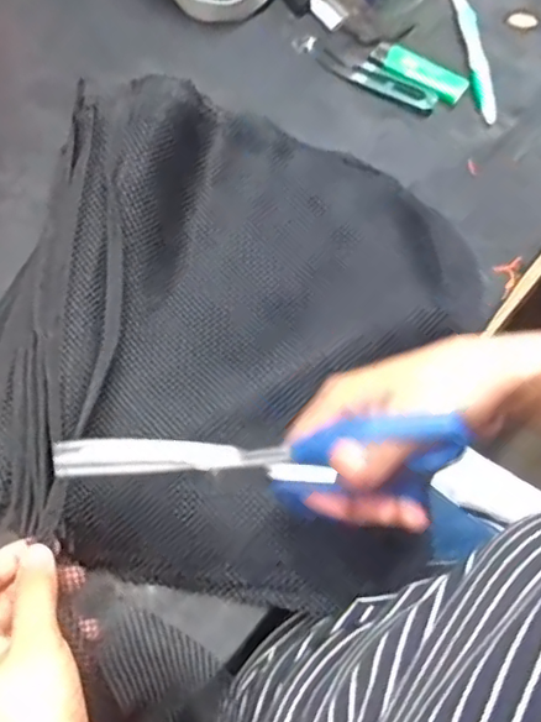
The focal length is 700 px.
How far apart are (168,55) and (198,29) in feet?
0.112

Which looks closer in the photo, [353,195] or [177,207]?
[177,207]

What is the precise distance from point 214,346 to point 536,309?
1.186 meters

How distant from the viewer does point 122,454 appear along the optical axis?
0.306 meters

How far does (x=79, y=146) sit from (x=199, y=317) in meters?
0.133

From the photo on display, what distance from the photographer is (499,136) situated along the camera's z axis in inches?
22.39

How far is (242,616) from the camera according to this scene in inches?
16.23

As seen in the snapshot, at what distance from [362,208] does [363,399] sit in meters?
0.211

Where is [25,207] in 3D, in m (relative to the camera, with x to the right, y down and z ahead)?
(-0.183, -0.114, 0.497)

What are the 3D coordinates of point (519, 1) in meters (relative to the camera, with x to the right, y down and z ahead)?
(0.209, -0.307, 0.623)

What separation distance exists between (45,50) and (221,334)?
0.312 metres

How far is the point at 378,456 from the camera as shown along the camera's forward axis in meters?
0.298

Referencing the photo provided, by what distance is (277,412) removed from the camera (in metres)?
0.425

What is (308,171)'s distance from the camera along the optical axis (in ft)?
1.642

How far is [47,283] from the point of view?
0.411 meters

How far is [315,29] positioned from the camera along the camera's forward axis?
593 millimetres

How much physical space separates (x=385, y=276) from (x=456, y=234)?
0.083 meters

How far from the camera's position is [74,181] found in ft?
1.391

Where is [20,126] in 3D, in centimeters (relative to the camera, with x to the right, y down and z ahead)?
(-19.6, -18.3, 52.3)
